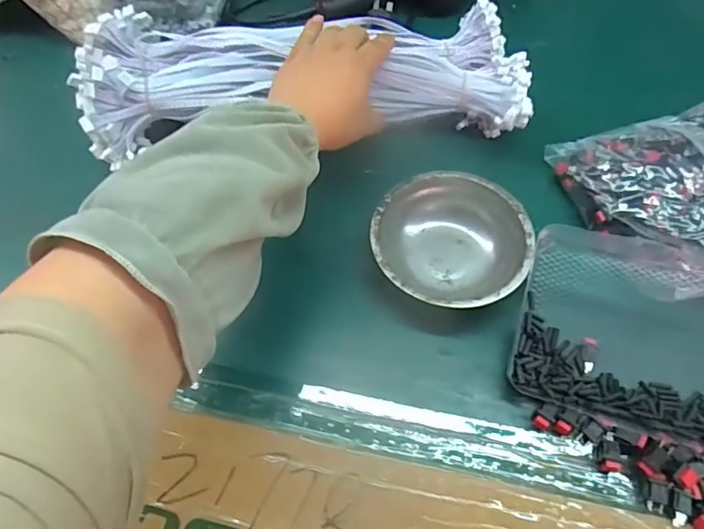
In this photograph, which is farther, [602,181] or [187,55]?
[187,55]

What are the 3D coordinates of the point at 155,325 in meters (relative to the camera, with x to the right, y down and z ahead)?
(-0.091, 0.028, 0.239)

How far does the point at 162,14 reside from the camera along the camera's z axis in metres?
0.57

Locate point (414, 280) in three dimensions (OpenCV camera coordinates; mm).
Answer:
(53, 13, 446)

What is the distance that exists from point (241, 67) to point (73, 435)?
15.45 inches

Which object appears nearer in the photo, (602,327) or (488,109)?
(602,327)

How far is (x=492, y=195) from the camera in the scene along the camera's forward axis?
0.44m

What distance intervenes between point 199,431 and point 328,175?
259 mm

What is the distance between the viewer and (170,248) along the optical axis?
0.25 metres

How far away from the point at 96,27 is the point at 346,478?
460 millimetres

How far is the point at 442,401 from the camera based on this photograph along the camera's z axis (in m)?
0.40

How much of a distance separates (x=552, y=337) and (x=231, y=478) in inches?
10.19

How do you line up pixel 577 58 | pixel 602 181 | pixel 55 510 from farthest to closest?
pixel 577 58
pixel 602 181
pixel 55 510

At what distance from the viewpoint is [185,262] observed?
25.4 cm

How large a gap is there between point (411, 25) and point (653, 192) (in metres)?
0.30

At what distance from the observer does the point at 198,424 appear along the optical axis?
38.6 centimetres

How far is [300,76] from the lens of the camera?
43.0 cm

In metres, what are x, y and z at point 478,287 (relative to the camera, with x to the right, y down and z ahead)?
(0.105, 0.019, 0.441)

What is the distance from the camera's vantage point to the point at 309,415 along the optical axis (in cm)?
39.0

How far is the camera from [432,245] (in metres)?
0.46

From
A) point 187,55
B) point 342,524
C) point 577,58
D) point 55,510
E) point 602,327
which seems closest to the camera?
point 55,510

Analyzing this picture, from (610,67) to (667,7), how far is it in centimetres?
11.6

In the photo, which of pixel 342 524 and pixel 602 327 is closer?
pixel 342 524
